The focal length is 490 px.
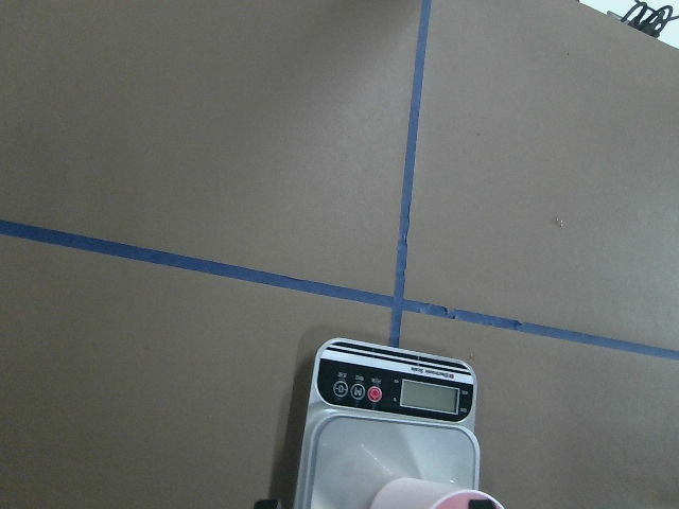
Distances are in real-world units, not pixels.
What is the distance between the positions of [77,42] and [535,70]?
45.4 centimetres

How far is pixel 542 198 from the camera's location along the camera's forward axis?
520 mm

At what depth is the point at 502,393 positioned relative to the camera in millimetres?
462

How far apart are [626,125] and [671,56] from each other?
0.482 feet

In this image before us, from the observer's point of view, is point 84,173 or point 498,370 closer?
point 84,173

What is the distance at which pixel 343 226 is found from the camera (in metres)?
0.435

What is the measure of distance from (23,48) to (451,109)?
374 mm

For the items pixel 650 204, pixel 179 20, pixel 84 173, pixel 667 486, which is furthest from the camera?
pixel 650 204

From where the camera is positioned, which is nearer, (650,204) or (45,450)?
(45,450)

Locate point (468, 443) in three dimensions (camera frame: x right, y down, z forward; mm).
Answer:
(104, 152, 402)

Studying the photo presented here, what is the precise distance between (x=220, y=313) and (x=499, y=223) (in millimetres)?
286

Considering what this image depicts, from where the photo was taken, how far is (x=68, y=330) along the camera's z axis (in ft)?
1.145

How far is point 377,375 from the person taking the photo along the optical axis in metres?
0.400

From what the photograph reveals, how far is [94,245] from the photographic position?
36.4cm

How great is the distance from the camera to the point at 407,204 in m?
0.462

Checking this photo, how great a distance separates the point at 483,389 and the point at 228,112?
0.335m

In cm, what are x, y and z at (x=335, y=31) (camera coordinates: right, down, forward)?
(-0.4, -21.4, 46.7)

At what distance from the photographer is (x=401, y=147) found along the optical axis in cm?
47.0

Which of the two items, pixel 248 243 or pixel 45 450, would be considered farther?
pixel 248 243

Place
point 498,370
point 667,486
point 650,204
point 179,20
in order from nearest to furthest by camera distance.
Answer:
point 179,20 < point 498,370 < point 667,486 < point 650,204

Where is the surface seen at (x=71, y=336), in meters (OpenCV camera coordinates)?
(-0.190, 0.056, 0.349)

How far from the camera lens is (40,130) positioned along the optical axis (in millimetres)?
365

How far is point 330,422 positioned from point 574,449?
26.9 centimetres
